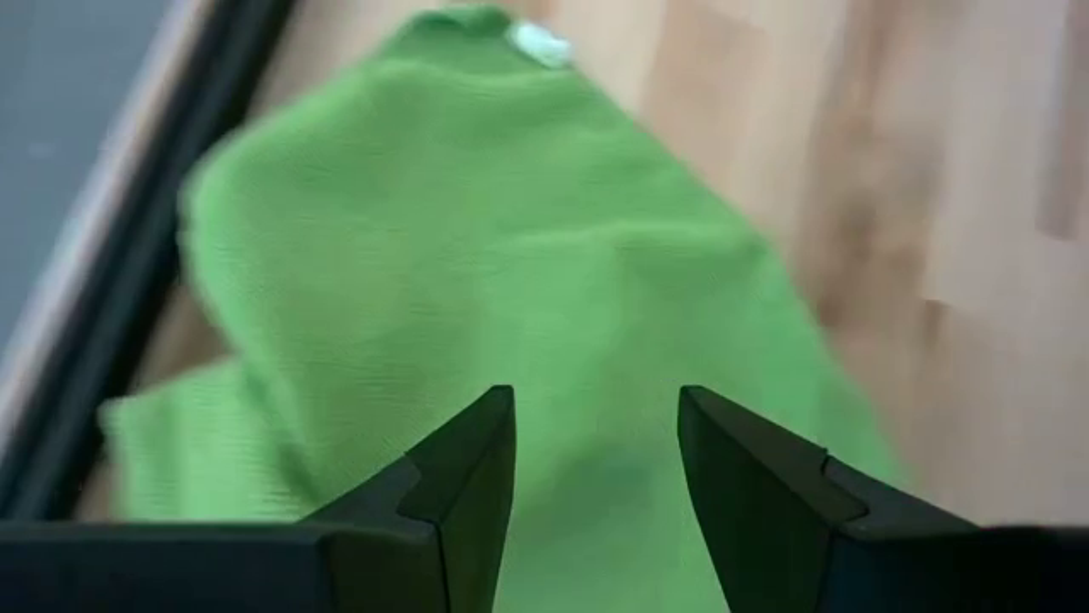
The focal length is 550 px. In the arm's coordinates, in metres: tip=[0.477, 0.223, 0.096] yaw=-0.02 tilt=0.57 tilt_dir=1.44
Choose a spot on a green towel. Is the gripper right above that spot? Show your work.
Green towel: pixel (455, 239)
Where the gripper would land: (571, 416)
Gap right in the image ~ -0.039 m
Gap up in the image ~ 0.063 m
Image right, in the arm's axes = (cos(yaw), sin(yaw)) = (cos(-0.02), sin(-0.02)) = (1.000, -0.020)
Image up, in the arm's axes = (-sin(yaw), cos(yaw)) = (0.020, 1.000)
Move = gap right * image right + gap up * image up = -0.039 * (1.000, -0.020) + 0.063 * (0.020, 1.000) = (-0.038, 0.064) m
Goal = tip + move = (0.477, 0.223) + (-0.038, 0.064) = (0.439, 0.287) m
Length of the move = sqrt((-0.038)**2 + 0.064**2) = 0.074 m
Lined up (within 0.02 m)? 0.074 >= 0.02, so no
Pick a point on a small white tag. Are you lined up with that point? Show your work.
Small white tag: pixel (541, 45)
Where the gripper would land: (571, 416)
Gap right in the image ~ -0.008 m
Gap up in the image ~ 0.145 m
Image right, in the arm's axes = (cos(yaw), sin(yaw)) = (cos(-0.02), sin(-0.02)) = (1.000, -0.020)
Image up, in the arm's axes = (-sin(yaw), cos(yaw)) = (0.020, 1.000)
Move = gap right * image right + gap up * image up = -0.008 * (1.000, -0.020) + 0.145 * (0.020, 1.000) = (-0.005, 0.145) m
Goal = tip + move = (0.477, 0.223) + (-0.005, 0.145) = (0.472, 0.368) m
Length of the move = sqrt((-0.005)**2 + 0.145**2) = 0.145 m
Lined up (within 0.02 m)? 0.145 >= 0.02, so no
